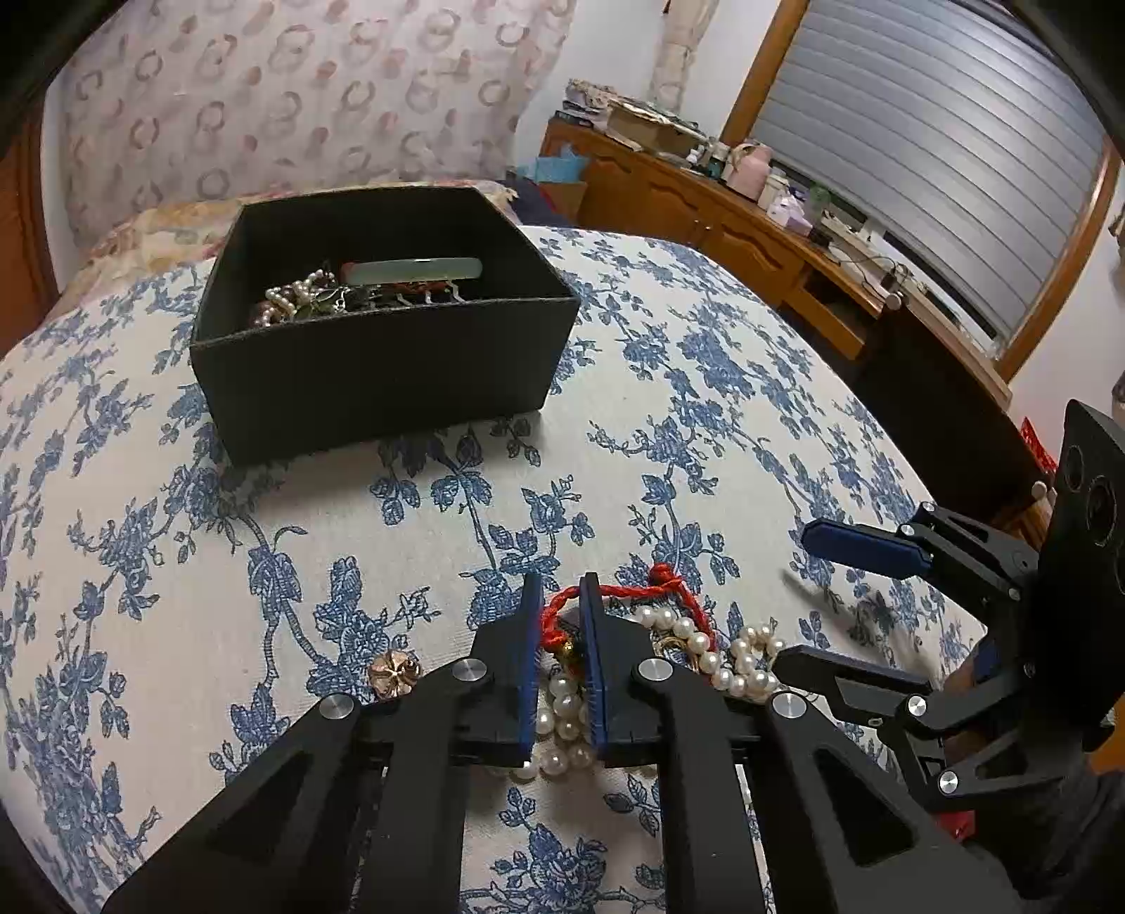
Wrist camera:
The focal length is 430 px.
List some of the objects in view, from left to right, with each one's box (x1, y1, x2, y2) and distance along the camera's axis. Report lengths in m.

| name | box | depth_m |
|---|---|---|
| black box | [191, 187, 579, 464] | 0.111 |
| pearl bracelet | [490, 605, 786, 783] | 0.106 |
| white pearl necklace | [491, 671, 595, 783] | 0.106 |
| cardboard box | [539, 181, 587, 222] | 1.584 |
| cardboard box | [607, 105, 702, 158] | 1.275 |
| white pearl necklace | [629, 605, 786, 704] | 0.127 |
| wooden cabinet | [636, 172, 705, 247] | 1.333 |
| wooden cabinet | [700, 205, 804, 307] | 1.127 |
| pink bottle | [726, 145, 772, 200] | 1.218 |

